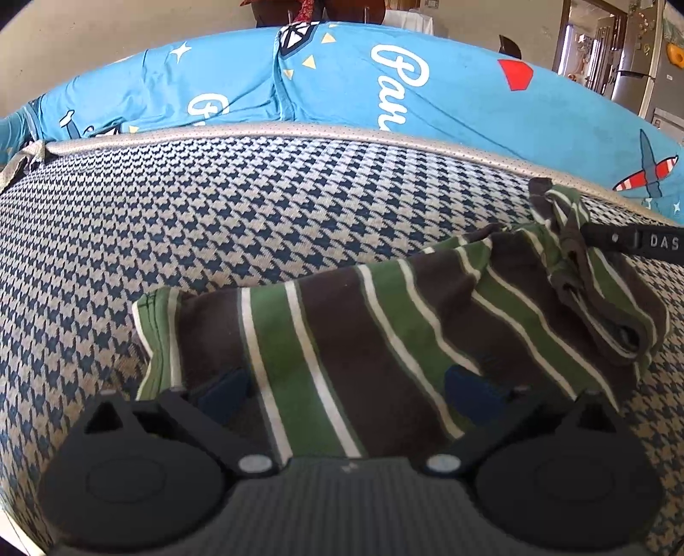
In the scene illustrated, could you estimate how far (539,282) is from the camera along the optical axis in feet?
0.664

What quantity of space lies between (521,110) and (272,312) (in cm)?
43.5

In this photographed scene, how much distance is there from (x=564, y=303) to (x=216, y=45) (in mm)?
556

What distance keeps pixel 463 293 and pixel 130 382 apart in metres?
0.213

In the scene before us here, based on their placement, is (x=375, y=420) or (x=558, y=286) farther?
(x=558, y=286)

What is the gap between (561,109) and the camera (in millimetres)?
335

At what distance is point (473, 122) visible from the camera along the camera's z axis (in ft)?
1.225

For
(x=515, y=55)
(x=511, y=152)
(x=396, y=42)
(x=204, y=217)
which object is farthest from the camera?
(x=515, y=55)

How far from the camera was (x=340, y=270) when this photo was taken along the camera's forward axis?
0.202 metres

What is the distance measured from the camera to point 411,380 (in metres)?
0.156

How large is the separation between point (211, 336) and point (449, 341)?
0.132m

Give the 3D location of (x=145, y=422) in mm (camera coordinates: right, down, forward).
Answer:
(-57, 36, 71)

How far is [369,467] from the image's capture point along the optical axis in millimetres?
56

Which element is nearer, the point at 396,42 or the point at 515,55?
the point at 396,42

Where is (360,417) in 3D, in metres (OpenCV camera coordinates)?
(0.005, 0.057, 0.142)

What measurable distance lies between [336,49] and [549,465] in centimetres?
48.3

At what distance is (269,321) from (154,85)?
0.513 metres

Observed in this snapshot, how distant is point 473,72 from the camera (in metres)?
0.338

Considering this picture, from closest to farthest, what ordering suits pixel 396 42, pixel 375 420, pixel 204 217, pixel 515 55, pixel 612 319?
pixel 375 420 < pixel 612 319 < pixel 204 217 < pixel 396 42 < pixel 515 55

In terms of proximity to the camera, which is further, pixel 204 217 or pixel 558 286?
pixel 204 217

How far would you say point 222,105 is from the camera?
395 mm

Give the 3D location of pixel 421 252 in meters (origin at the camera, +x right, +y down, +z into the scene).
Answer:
(0.053, -0.031, 0.227)

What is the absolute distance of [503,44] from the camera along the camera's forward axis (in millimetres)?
1557
